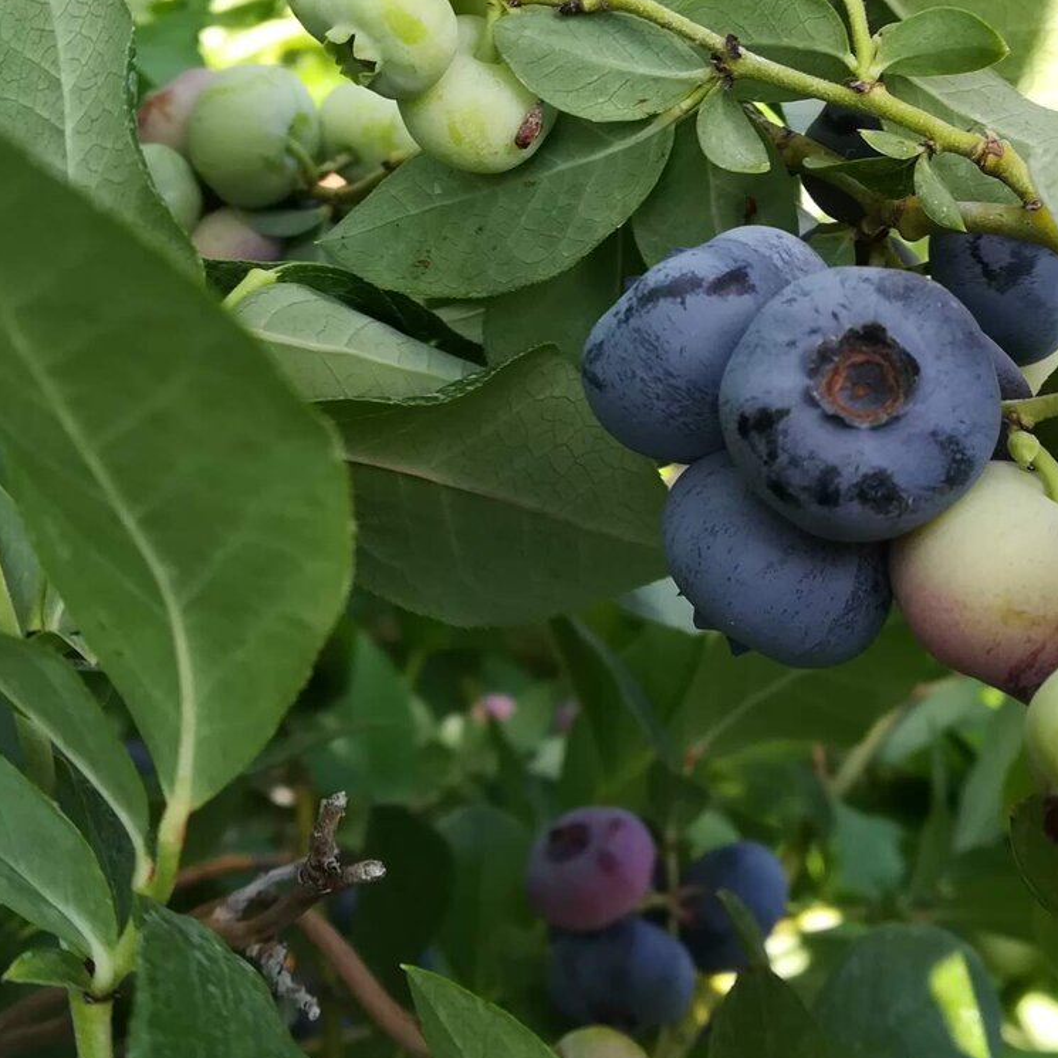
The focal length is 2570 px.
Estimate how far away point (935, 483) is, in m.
0.142
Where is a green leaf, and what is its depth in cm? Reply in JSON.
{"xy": [107, 421], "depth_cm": 11.9}
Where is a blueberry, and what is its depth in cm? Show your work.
Pixel: (862, 402)
Edge pixels: (739, 470), (977, 334)
Apparent size = √((977 - 739)² + (470 - 334)²) = 274 px
Physical size ≈ 1.5 cm
Distance from the camera = focal length × physical size / apparent size = 2570 × 1.5 / 274 = 14.1 cm
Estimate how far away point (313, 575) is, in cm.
12.5
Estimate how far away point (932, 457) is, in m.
0.142
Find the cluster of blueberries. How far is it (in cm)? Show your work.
Pixel: (635, 930)
Edge pixels: (540, 918), (786, 911)
Apparent size = √((786 - 540)² + (918 - 911)²) = 246 px
Physical size ≈ 2.3 cm
Distance from the camera = focal length × physical size / apparent size = 2570 × 2.3 / 246 = 24.0 cm
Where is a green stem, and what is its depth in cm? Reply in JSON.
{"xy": [6, 625], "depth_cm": 15.7}
